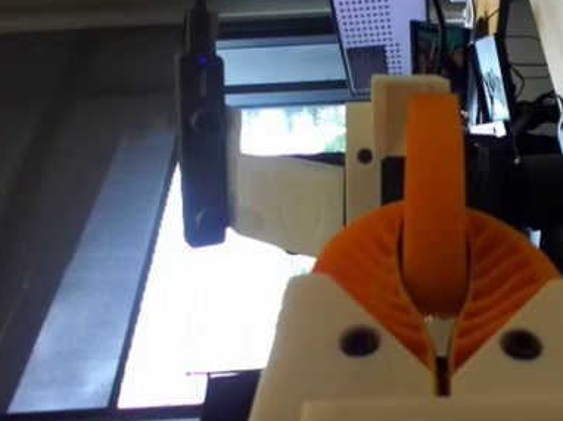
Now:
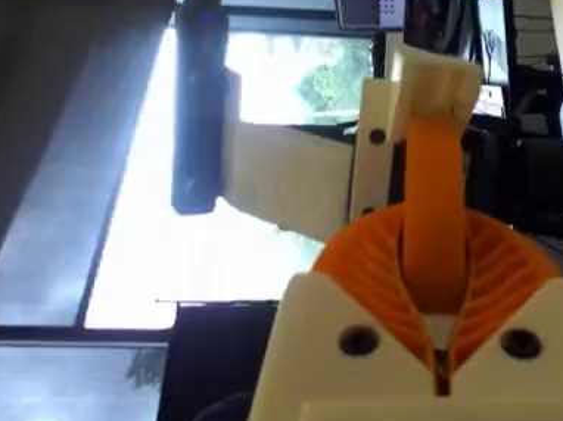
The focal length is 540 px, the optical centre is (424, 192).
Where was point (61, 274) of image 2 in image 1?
[94, 356]
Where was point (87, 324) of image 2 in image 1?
[120, 404]
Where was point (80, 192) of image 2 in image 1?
[112, 273]
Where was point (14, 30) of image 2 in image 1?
[49, 125]
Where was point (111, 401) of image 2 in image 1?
out of view
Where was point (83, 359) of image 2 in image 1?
out of view
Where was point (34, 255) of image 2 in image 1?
[69, 339]
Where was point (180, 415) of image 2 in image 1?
out of view
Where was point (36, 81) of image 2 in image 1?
[69, 171]
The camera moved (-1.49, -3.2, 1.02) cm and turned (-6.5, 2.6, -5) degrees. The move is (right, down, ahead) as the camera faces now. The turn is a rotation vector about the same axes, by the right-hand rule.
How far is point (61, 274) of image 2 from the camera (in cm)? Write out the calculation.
Match in image 1: (94, 356)
Lens distortion: small
Without the rotation = (94, 356) rotated by (6.5, -2.6, 5) degrees = (58, 265)
Parallax in y = 265 - 274 = -9 px, too small to triangulate
Depth ≈ 225.7 cm
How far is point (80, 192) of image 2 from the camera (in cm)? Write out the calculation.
Match in image 1: (112, 273)
Lens distortion: small
Without the rotation = (112, 273) rotated by (6.5, -2.6, 5) degrees = (78, 184)
Parallax in y = 184 - 192 = -8 px, too small to triangulate
Depth ≈ 238.6 cm
